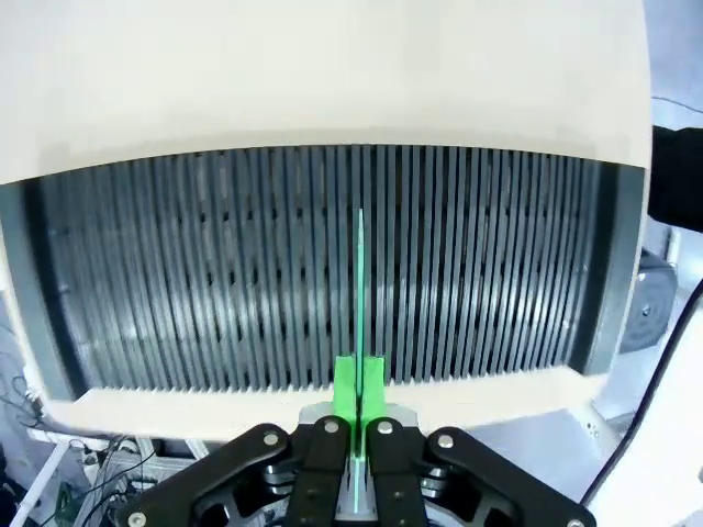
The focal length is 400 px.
Q1. Is distance camera to the spot at (326,43) smaller than 0.1 m? Answer yes or no.
A1. no

Q2. Give me the depth of the spot at (348,240). Tell me briefly.
A2. Its depth is about 0.256 m.

Q3. How far from the camera would you say the spot at (477,385) is? Tell me briefly.
A3. Roughly 0.325 m.

Q4. Say whether the spot at (481,199) is located less than 0.13 m from the camera that shot this. Answer yes or no.
A4. no

Q5. camera to the spot at (210,107) distance pls
Tell me briefly.
A5. I'd estimate 0.238 m.

Q6. What's the distance to the spot at (395,90) from the camera position? Tell me briefly.
A6. It's about 0.246 m away.

Q7. Distance of the spot at (32,156) from the lens? Tell me briefly.
A7. Looks like 0.229 m.

